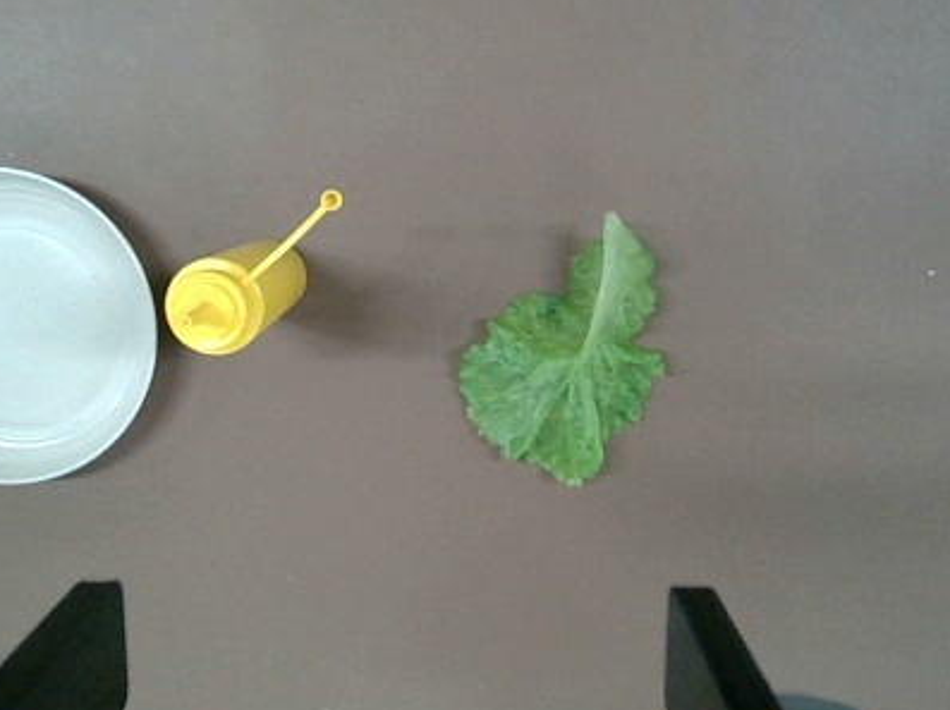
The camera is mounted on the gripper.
Q1. In the camera's image, would moving the leaf straight to the right head it toward the yellow squeeze bottle seen at 233,292?
A1. No.

Q2. Which side of the yellow squeeze bottle seen at 233,292, left or right from the camera's view, can a gripper come in from sideways with no risk of bumping the leaf?
A2. Left.

